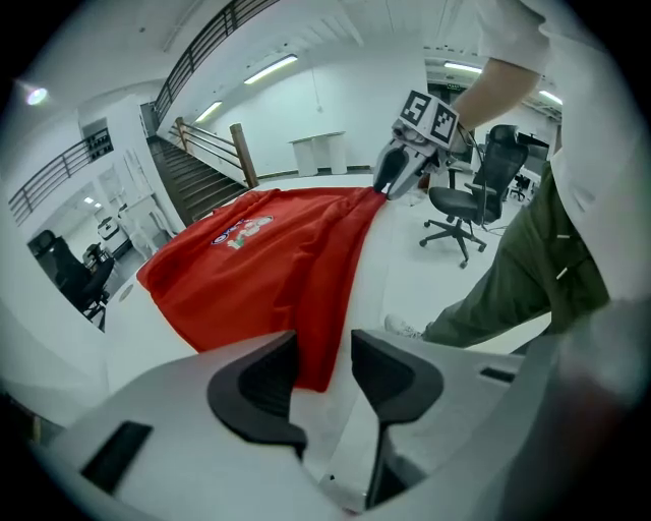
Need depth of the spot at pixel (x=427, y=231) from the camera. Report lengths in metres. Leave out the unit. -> 1.47
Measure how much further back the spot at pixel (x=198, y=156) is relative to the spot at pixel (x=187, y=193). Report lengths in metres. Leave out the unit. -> 0.74
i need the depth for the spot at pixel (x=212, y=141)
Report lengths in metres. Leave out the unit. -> 2.36
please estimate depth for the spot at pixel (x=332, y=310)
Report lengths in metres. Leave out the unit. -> 0.13
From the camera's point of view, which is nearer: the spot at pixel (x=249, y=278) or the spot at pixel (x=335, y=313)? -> spot at pixel (x=335, y=313)
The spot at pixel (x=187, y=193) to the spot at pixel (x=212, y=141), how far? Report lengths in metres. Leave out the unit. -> 1.38
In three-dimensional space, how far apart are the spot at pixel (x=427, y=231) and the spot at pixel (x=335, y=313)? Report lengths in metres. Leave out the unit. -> 1.78
